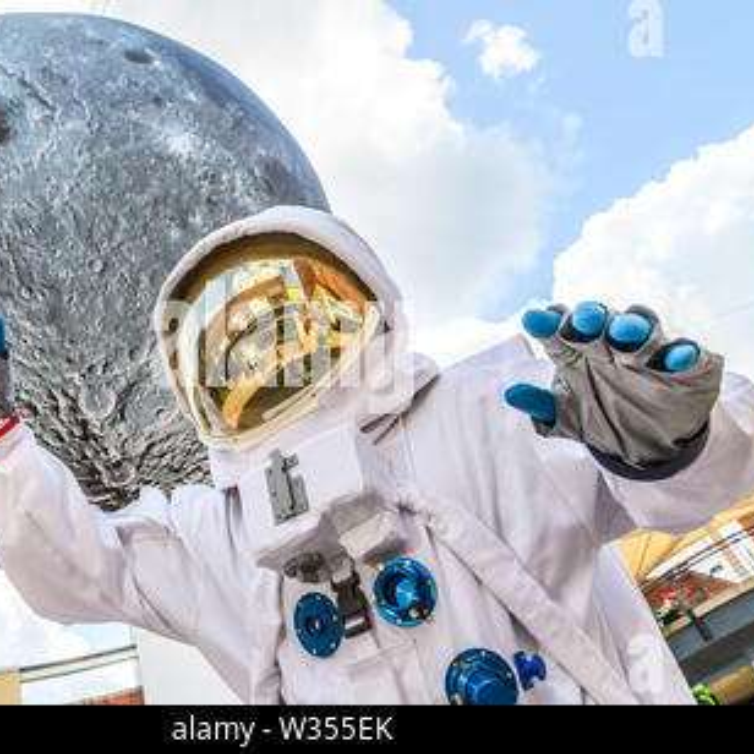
From the blue glove near 620,385 to the spacesuit sleeve near 79,542 it is 652 mm.
In camera coordinates, the spacesuit sleeve near 79,542 has a depth of 925 mm.
Pixel 189,351 is at a depth of 1050 mm.
